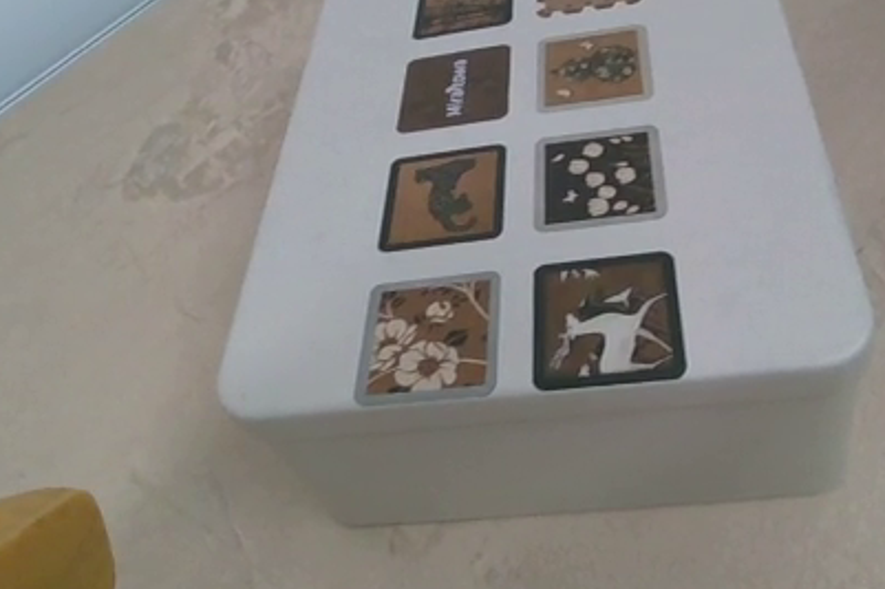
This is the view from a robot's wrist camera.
the white box at (727, 407) lateral position vs fingertips (inches; positive means right) = +2.1
left or right from the gripper to the dark brown square at (451, 87) = left
remaining stroke from the jaw tips to the white box at (727, 407) (inches) = 4.2
